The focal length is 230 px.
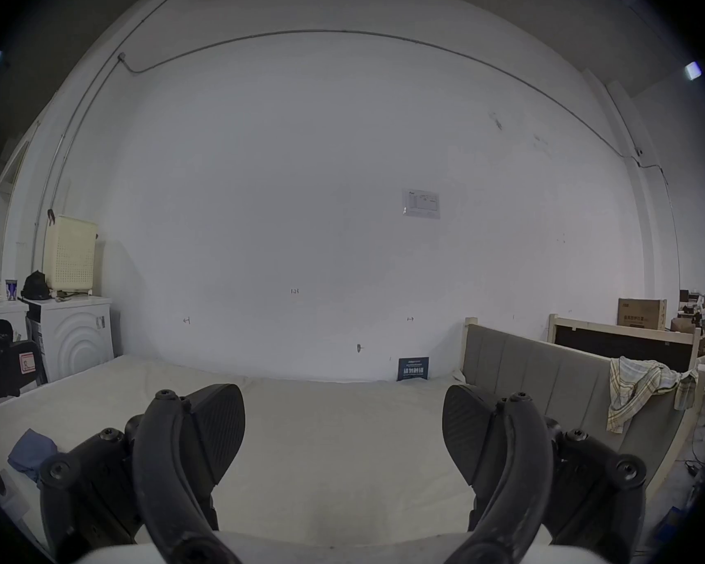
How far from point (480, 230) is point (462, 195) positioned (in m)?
0.243

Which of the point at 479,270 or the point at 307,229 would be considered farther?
the point at 479,270

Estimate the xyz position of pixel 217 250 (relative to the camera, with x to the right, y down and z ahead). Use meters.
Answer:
(-0.733, -0.174, 1.125)

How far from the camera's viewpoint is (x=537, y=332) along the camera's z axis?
1.304 meters

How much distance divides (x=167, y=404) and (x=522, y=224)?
71.74 inches

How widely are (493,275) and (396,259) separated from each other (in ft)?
2.100

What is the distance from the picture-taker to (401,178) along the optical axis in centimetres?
123.3

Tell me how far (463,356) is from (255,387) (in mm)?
1072

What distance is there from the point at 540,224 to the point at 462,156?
77.6 centimetres

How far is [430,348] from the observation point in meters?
1.220

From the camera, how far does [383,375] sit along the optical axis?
1.188 m

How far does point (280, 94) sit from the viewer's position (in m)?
1.172

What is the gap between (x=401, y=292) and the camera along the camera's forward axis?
1214 millimetres

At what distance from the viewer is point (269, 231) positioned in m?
1.156

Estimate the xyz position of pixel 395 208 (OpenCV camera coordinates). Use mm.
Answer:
(237, -403, 1225)

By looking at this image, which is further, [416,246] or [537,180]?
[537,180]

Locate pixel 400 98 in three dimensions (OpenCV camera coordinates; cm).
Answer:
(33.6, -124.6, 124.7)

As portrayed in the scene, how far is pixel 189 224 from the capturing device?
1110mm

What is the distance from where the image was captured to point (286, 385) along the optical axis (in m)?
1.022

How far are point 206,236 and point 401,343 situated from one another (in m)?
1.223

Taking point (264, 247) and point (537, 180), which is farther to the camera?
point (537, 180)
